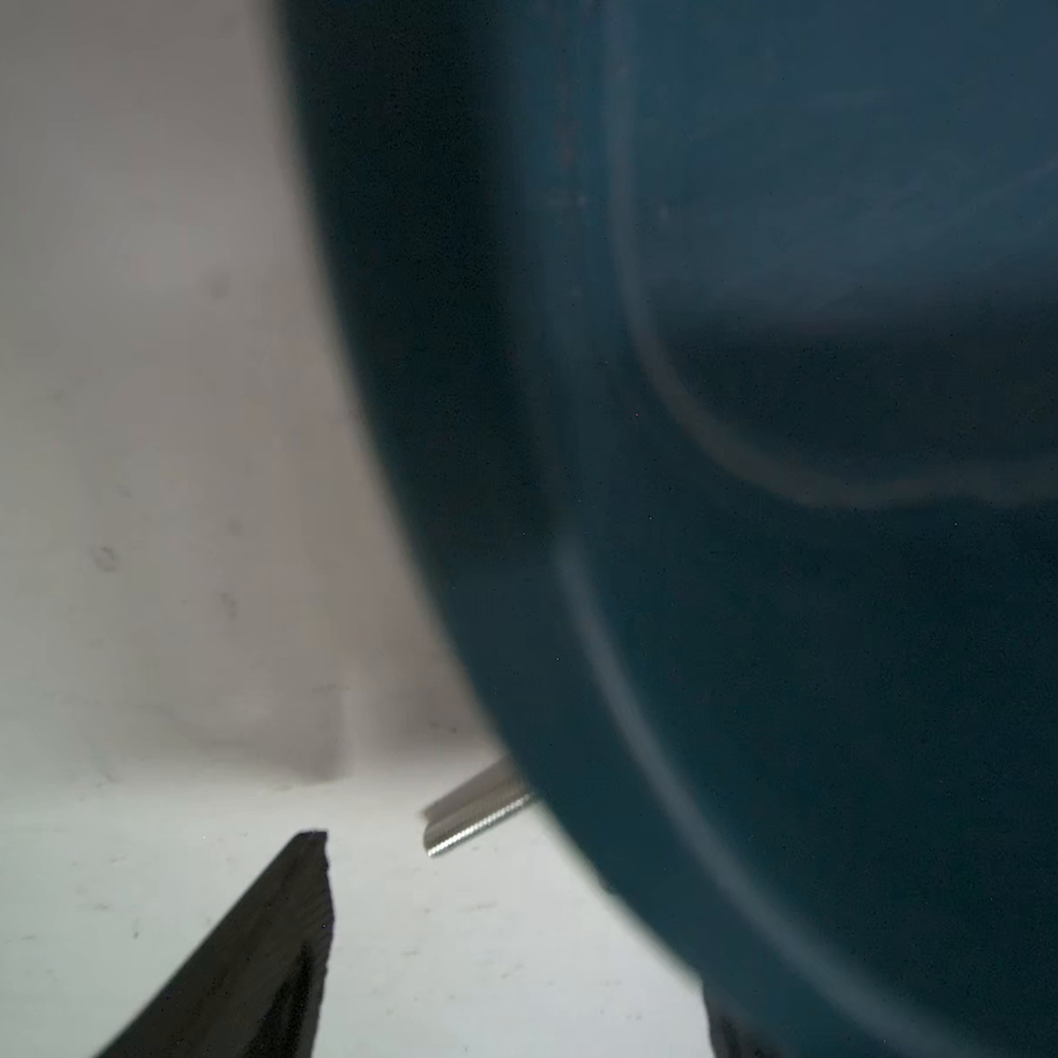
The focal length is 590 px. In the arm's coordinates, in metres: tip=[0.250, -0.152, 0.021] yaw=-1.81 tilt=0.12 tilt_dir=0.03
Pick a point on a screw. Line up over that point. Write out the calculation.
Screw: at (473, 821)
Going straight down, the gripper lands at: (520, 792)
Offset right in the picture ≈ -0.009 m
Offset up in the picture ≈ -0.007 m
Picture right, in the arm's axes = (cos(yaw), sin(yaw)) = (cos(-1.81), sin(-1.81)) = (-0.237, -0.972)
Picture up, in the arm's axes = (-sin(yaw), cos(yaw)) = (0.972, -0.237)
Move = offset right × picture right + offset up × picture up = -0.009 × (-0.237, -0.972) + (-0.007) × (0.972, -0.237) = (-0.005, 0.010) m
Goal = tip + move = (0.250, -0.152) + (-0.005, 0.010) = (0.245, -0.142) m
Length of the move = √((-0.005)² + 0.010²) = 0.011 m
Lined up before the move (within 0.02 m)? 0.011 < 0.02, so yes
